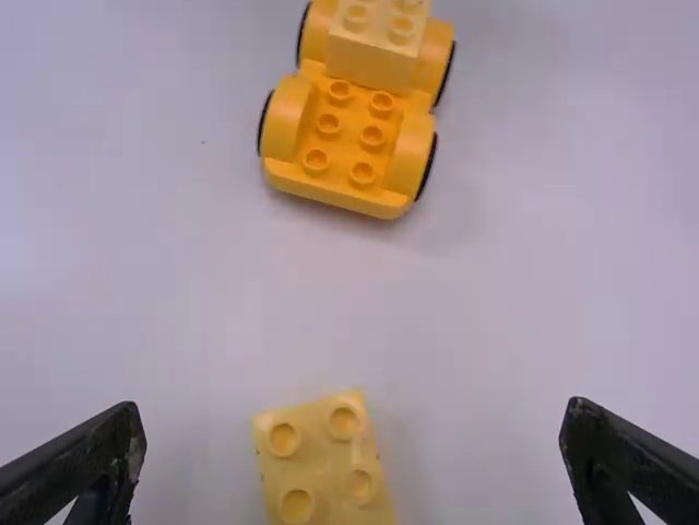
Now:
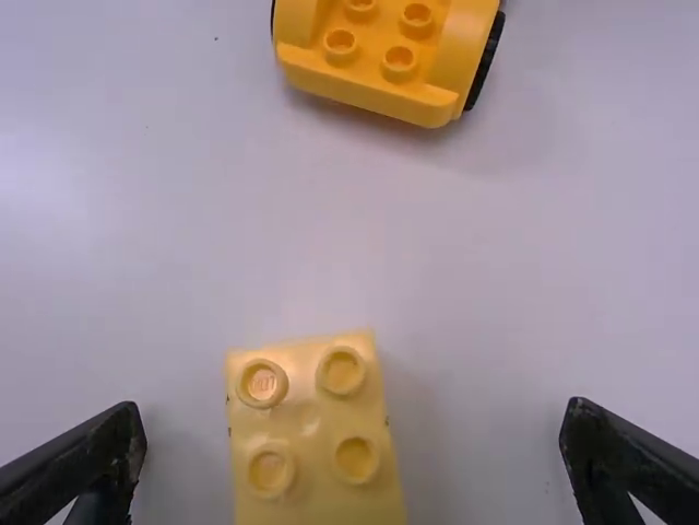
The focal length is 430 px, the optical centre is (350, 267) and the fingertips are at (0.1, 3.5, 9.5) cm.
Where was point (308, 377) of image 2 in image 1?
[318, 430]
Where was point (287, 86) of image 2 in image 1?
[268, 184]
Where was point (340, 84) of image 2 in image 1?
[316, 190]
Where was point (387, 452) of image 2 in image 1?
[380, 478]
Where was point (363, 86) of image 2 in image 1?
[335, 192]
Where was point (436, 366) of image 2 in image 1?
[408, 408]
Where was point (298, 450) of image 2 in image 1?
[316, 485]
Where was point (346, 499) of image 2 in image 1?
[357, 519]
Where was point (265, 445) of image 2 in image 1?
[292, 485]
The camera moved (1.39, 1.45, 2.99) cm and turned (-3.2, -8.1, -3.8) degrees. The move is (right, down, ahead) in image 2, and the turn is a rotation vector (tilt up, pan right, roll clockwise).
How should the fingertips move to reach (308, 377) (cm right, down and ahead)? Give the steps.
Same point in image 1: (318, 430)
Lens distortion: small
With the camera's turn undone = (318, 430) rotated by (3.2, 8.1, 3.8) degrees = (369, 402)
Parallax in x = 369 − 308 = 61 px
Pixels from centre = 369 − 350 = 19 px
Depth = (focal length × move right − pixels from centre × move ahead) ÷ parallax = (430 × 1.39 − 19 × 2.99) ÷ 61 = (597.7 − 56.81) ÷ 61 = 540.89 ÷ 61 = 8.9 cm
Right of the camera = (x − centre x) × depth ÷ focal length = (308 − 350) × 8.9 ÷ 430 = -0.9 cm
Down from the camera = (y − centre y) × depth ÷ focal length = (377 − 267) × 8.9 ÷ 430 = 2.3 cm
From the fingertips = (right, down, depth) − fingertips = (-0.9, 2.3, 8.9) − (0.1, 3.5, 9.5) = (-1.0, -1.2, -0.6) cm
Would the fingertips close on that exact spot? maybe
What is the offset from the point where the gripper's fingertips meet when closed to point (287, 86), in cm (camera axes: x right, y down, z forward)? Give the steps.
Same point in image 1: (268, 184)
Lens distortion: small
With the camera's turn undone = (268, 184) rotated by (3.2, 8.1, 3.8) degrees = (336, 157)
Parallax in y = 157 − 86 = 71 px
Pixels from centre = 157 − 267 = -110 px
Depth = (focal length × move down − pixels from centre × move ahead) ÷ parallax = (430 × 1.45 − (-110) × 2.99) ÷ 71 = (623.5 − (-328.9)) ÷ 71 = 952.4 ÷ 71 = 13.4 cm
Right of the camera = (x − centre x) × depth ÷ focal length = (287 − 350) × 13.4 ÷ 430 = -2.0 cm
Down from the camera = (y − centre y) × depth ÷ focal length = (86 − 267) × 13.4 ÷ 430 = -5.6 cm
From the fingertips = (right, down, depth) − fingertips = (-2.0, -5.6, 13.4) − (0.1, 3.5, 9.5) = (-2.1, -9.1, 3.9) cm
Would the fingertips close on that exact spot? no
